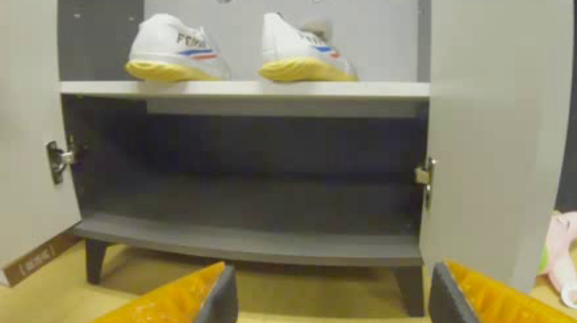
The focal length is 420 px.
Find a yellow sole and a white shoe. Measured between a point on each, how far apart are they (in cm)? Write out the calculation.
Yellow sole: at (288, 70), depth ≈ 42.9 cm
White shoe: at (176, 54), depth ≈ 42.9 cm
Difference in the image plane ≈ 12.4 cm
Depth difference = 42.9 - 42.9 = 0.0 cm
Distance = sqrt(difference in the image plane^2 + depth difference^2) = sqrt(12.4^2 + 0.0^2) = 12.4 cm
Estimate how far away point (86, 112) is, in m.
0.530
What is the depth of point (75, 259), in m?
0.556
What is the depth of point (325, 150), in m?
0.706
